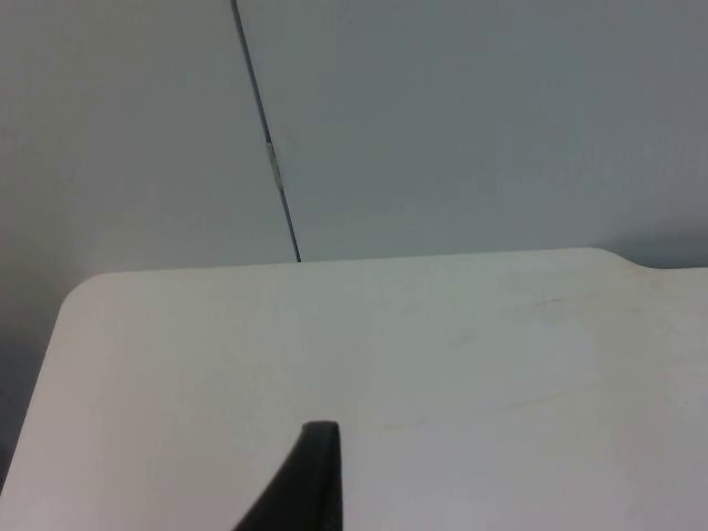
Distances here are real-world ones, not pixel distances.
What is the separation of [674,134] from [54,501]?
52.4 cm

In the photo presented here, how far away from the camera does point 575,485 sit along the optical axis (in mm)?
482

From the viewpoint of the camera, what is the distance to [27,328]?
699 mm

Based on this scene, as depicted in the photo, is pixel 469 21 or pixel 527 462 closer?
pixel 469 21

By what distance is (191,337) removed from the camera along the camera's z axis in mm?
582

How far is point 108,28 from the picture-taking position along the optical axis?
1.362 ft

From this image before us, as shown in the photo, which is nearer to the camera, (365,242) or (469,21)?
(469,21)

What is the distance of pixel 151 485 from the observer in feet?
1.644

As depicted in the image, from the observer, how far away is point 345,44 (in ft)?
1.406

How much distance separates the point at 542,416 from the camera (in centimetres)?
51.6

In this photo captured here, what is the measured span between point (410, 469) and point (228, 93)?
294 mm

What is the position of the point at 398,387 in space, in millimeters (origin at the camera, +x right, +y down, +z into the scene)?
(32, 87, 538)

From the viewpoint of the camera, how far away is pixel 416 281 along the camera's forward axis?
1.986 ft

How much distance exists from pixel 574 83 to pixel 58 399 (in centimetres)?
46.0

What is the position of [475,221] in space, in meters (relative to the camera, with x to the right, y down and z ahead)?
(0.100, -0.048, 0.579)

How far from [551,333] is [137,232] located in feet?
1.174

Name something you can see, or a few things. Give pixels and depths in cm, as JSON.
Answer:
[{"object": "grey partition wall", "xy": [466, 122], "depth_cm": 48.6}, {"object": "table", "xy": [443, 364], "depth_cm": 55.0}]

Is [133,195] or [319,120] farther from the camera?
[133,195]
